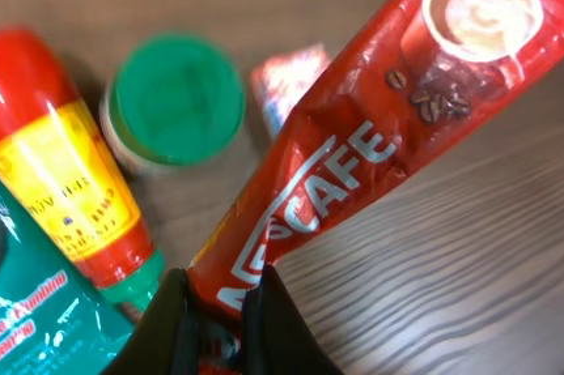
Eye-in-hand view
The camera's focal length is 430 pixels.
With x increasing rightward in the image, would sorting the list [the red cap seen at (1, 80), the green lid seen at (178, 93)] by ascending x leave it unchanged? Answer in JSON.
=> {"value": "yes"}
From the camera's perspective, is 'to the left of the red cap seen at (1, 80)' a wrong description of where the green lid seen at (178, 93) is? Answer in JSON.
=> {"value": "yes"}
